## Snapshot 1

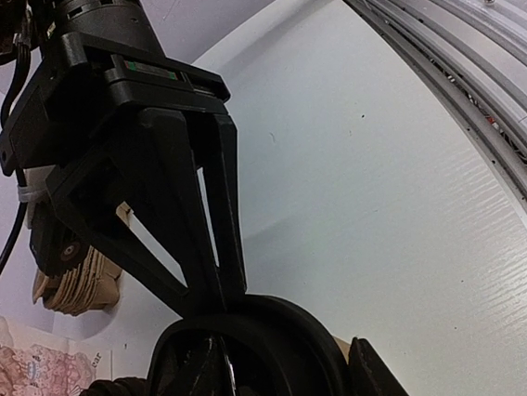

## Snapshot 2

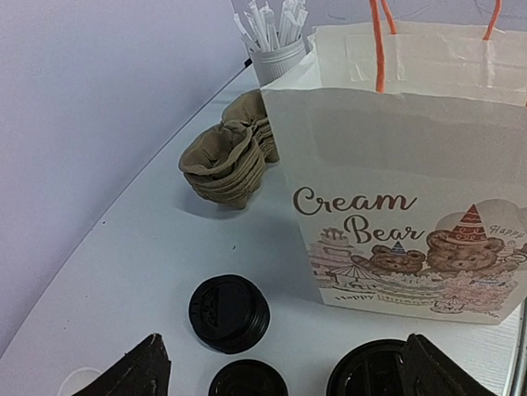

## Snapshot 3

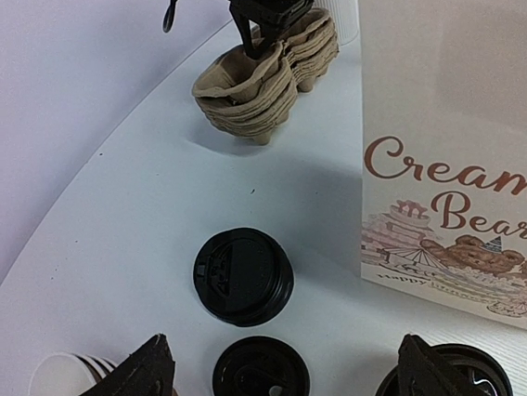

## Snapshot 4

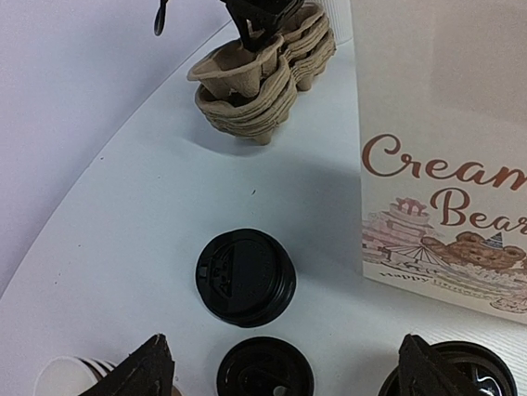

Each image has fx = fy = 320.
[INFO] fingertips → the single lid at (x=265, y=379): 18.5 centimeters
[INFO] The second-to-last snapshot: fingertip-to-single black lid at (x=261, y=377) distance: 18.5 centimeters
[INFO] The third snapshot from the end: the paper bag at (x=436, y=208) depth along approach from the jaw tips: 9.3 centimeters
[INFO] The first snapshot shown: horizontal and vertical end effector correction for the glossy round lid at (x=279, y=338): Left 0.2 centimeters, then up 1.0 centimeters
